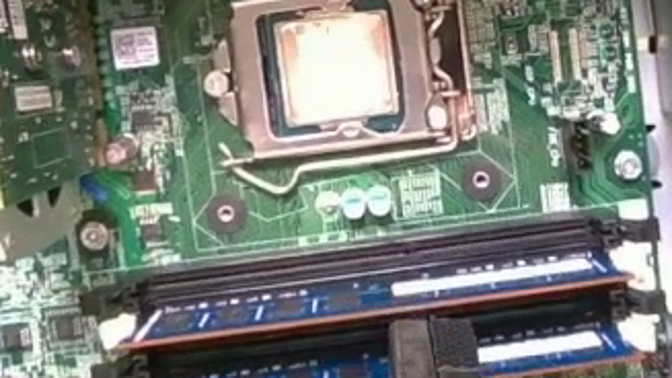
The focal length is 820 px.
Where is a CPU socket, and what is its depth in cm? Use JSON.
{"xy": [354, 70], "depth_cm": 23.1}
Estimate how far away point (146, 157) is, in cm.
23.6
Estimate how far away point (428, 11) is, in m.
0.232
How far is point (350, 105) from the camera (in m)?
0.232
